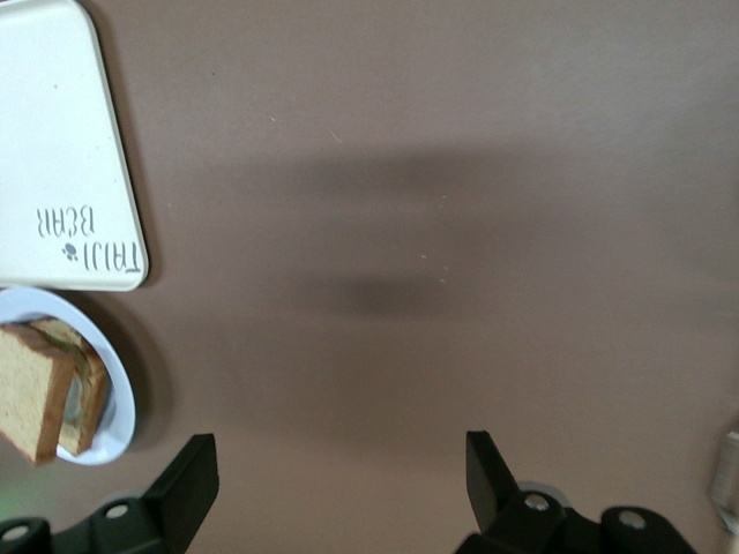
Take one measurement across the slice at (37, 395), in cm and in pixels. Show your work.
Real size ≈ 13.3 cm
Endpoints: (37, 331), (37, 464)
Apparent size = 464 − 331 = 133 px
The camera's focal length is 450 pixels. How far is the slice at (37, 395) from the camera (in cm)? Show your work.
Distance from the camera = focal length × real size ÷ apparent size = 450 × 13.3 ÷ 133 = 45.0 cm
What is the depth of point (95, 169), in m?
0.426
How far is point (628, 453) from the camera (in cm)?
35.4
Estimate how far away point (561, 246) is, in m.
0.322
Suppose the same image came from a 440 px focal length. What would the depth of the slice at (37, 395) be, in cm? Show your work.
Distance from the camera = focal length × real size ÷ apparent size = 440 × 13.3 ÷ 133 = 44.0 cm
